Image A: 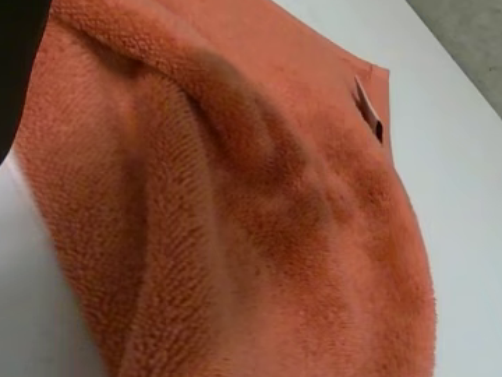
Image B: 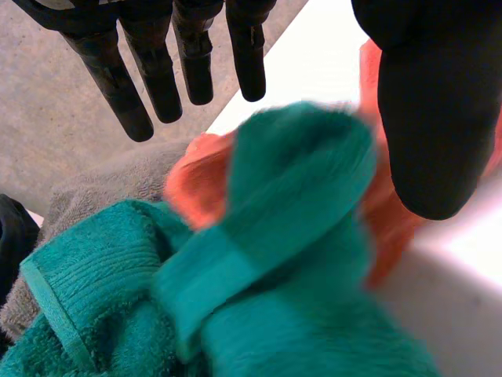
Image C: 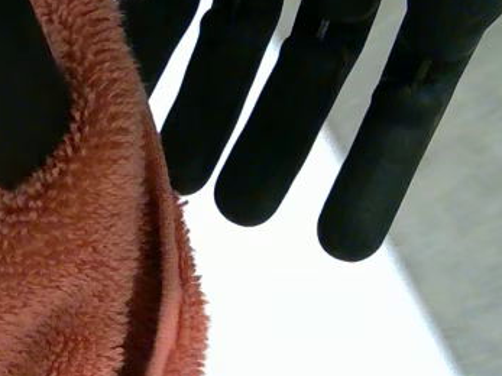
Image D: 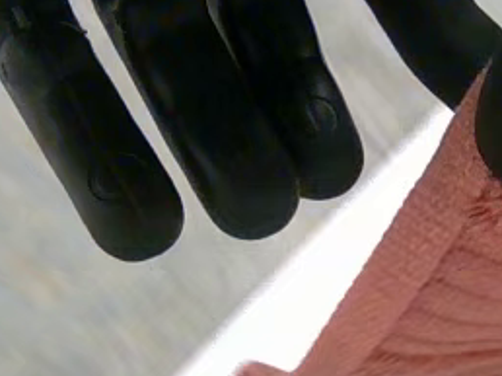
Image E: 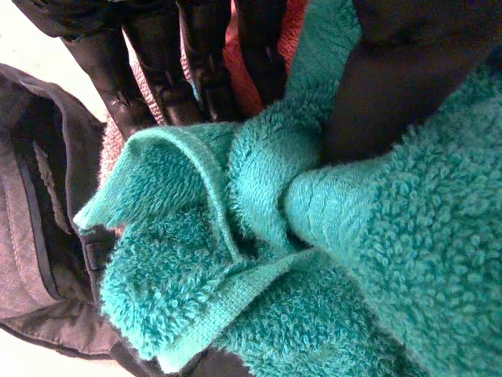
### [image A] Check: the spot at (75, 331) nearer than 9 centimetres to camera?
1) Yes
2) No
2)

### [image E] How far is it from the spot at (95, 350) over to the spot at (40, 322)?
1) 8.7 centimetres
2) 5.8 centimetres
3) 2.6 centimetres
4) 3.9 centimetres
4)

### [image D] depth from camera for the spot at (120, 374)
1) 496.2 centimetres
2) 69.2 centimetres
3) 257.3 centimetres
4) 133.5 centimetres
2)

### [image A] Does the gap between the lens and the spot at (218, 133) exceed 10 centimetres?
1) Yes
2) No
1)

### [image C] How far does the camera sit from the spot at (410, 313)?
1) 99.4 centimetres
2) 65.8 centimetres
2)

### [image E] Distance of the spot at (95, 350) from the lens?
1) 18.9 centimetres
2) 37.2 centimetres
1)

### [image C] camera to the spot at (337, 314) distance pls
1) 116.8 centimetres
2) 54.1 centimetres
2)

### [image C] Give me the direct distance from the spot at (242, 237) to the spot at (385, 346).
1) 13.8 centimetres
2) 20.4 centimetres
2)

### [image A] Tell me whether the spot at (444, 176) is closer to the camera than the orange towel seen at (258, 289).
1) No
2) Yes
1)

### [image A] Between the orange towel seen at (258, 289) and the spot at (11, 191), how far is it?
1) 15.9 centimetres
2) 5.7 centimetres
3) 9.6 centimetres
3)

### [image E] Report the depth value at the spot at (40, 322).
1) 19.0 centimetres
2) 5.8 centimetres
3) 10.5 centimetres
1)

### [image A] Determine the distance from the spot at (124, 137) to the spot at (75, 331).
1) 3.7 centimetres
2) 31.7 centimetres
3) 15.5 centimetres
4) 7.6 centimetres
4)

